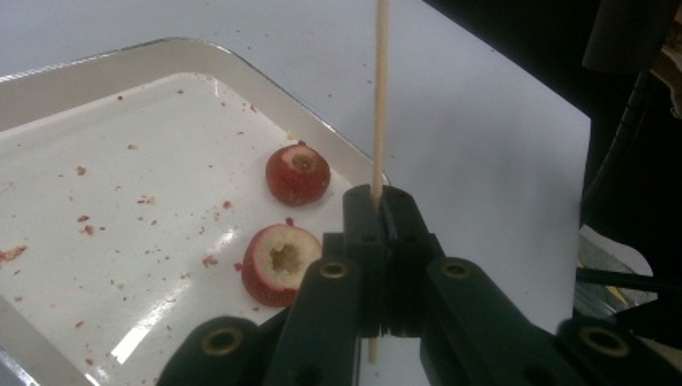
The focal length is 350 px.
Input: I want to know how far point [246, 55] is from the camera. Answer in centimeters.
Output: around 23.2cm
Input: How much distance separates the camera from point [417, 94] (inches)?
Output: around 11.3in
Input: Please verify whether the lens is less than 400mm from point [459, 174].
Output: yes
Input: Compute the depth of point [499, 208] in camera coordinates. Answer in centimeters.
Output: around 23.5cm
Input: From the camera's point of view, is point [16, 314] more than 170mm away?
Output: no
